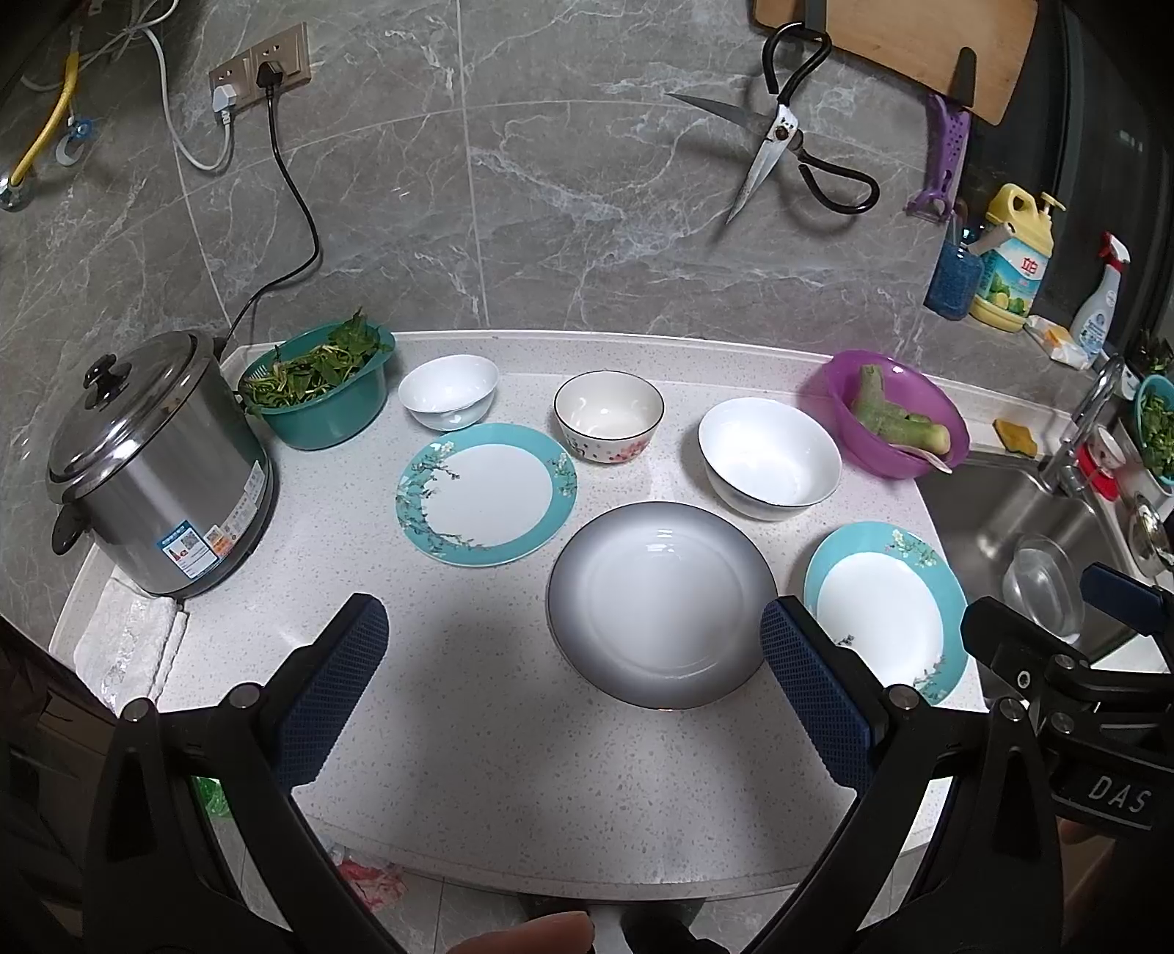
camera-frame move from the small white bowl near (448, 391) to the large white bowl near (767, 459): 14.2 inches to the right, 3.2 inches down and 1.6 inches back
In the image, the grey-rimmed plate near (661, 602) is, relative to the small white bowl near (448, 391), on the right.
Carrying the teal floral plate near (486, 494) to the large white bowl near (767, 459) means a horizontal move to the right in the frame.
the location of the flower-patterned bowl near (607, 426) relative to the large white bowl near (767, 459), in camera left/right, up/down, forward/back: 7.0 inches to the left, 1.4 inches up and 1.1 inches forward
Sliding the small white bowl near (448, 391) over to the grey-rimmed plate near (661, 602) would move it in the image in this vertical direction: down.
